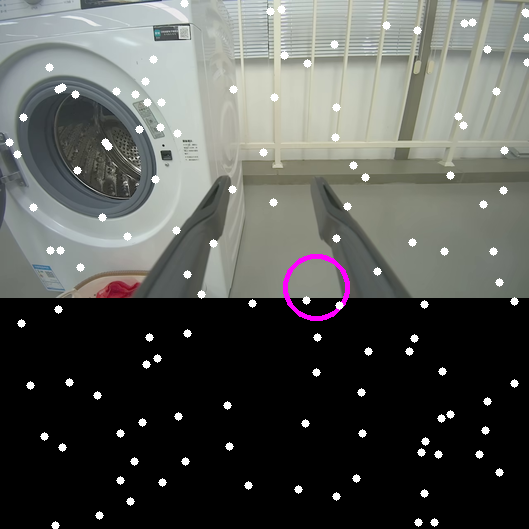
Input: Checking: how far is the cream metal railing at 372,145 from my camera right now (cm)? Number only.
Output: 138.8
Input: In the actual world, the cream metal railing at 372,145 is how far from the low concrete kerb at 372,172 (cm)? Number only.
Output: 20.3
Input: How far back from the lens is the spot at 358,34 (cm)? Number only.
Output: 121.7
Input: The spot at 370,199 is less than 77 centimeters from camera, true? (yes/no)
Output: No.
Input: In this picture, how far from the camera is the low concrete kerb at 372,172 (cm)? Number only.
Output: 130.3
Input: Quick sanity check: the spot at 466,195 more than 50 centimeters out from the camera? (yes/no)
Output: Yes.
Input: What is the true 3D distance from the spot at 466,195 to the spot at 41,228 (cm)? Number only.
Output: 181.7
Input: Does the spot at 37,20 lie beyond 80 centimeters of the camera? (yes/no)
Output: No.
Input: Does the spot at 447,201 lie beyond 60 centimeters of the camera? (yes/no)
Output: Yes.
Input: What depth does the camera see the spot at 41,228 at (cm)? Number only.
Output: 51.2
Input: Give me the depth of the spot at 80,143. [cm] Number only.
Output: 66.5
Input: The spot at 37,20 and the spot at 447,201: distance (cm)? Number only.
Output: 165.3
